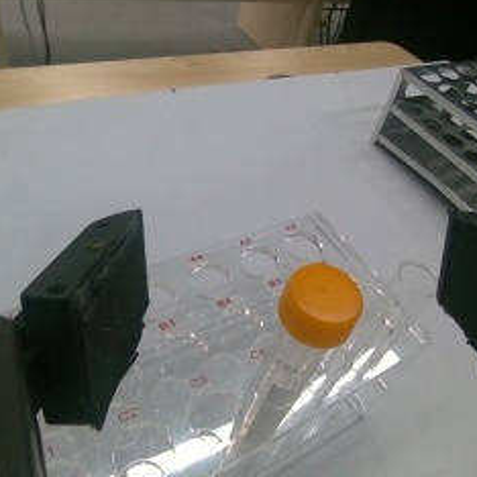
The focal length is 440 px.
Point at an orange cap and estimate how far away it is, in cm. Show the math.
Location: (323, 296)
Endpoints: (301, 343), (338, 270)
Apparent span = sqrt((338 - 301)**2 + (343 - 270)**2) = 82 px
Real span ~ 2.2 cm
Distance = focal length * real span / apparent span = 440 * 2.2 / 82 = 11.8 cm
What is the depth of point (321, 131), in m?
0.404
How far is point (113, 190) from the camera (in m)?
0.303
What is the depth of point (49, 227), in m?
0.270
